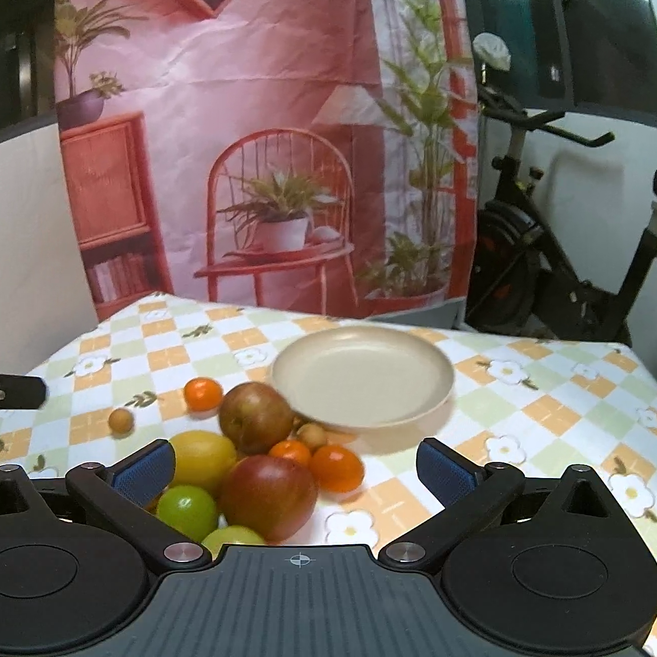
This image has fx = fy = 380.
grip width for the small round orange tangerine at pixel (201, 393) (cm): 4.1
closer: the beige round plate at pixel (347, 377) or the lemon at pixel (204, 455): lemon
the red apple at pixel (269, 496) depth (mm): 231
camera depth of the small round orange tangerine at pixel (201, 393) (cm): 38.2
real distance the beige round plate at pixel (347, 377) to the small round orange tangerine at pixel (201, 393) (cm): 16.3
